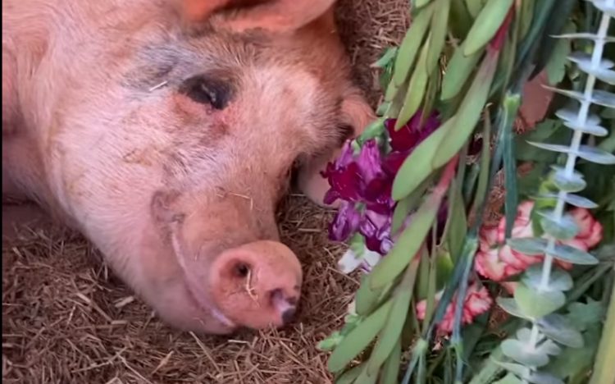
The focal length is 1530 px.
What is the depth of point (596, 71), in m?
0.72
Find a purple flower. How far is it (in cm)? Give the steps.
Position in the image: (371, 183)
Opposite edges: (342, 240), (417, 114)
Span in pixels = sqrt((417 - 342)^2 + (240 - 114)^2) = 147 px
Actual span: about 8.0 cm
Depth = focal length * actual span / span in pixels = 1530 * 8.0 / 147 = 83.3 cm
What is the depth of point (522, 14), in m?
0.71
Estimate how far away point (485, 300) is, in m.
0.79
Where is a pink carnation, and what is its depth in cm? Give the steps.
Position in the image: (517, 262)
Opposite edges: (475, 260), (599, 224)
Span in pixels = sqrt((599 - 475)^2 + (260 - 224)^2) = 129 px
Actual span: about 6.5 cm
Depth = focal length * actual span / span in pixels = 1530 * 6.5 / 129 = 77.1 cm
